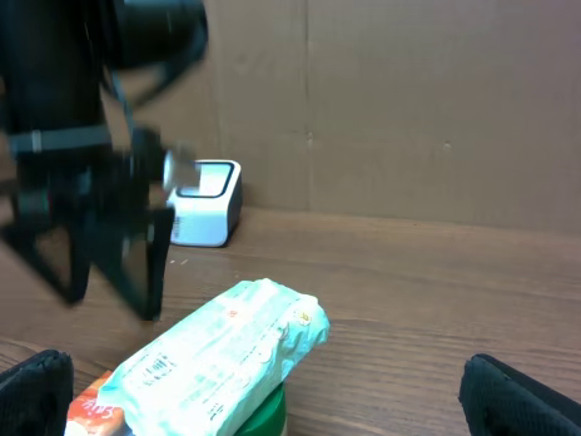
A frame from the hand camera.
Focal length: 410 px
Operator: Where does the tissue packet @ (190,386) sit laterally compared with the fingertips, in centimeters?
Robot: 3.7 left
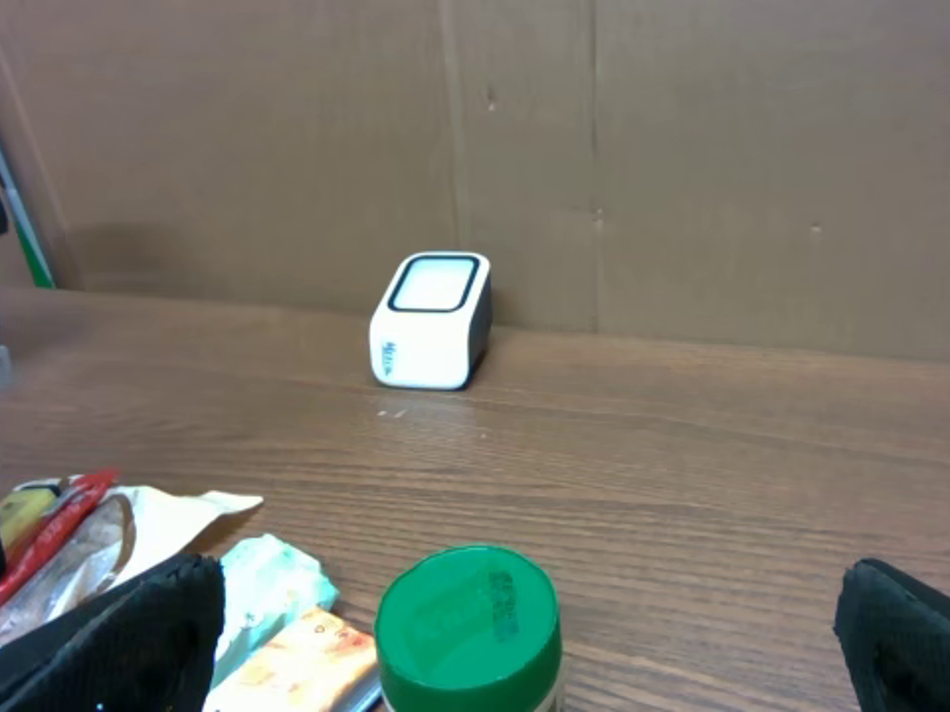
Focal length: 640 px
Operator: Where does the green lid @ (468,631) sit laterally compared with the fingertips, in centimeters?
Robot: 2.3 left
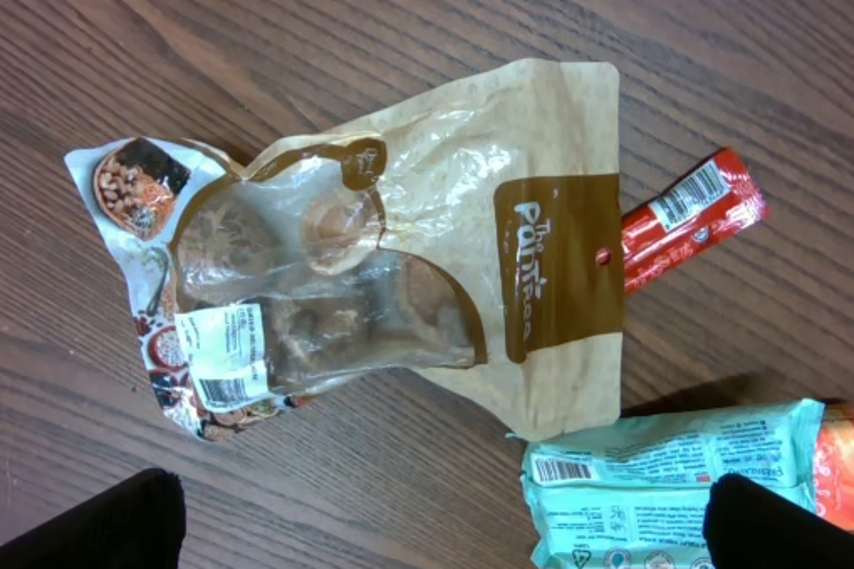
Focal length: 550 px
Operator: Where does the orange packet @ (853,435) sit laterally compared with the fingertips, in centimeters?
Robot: 17.7 right
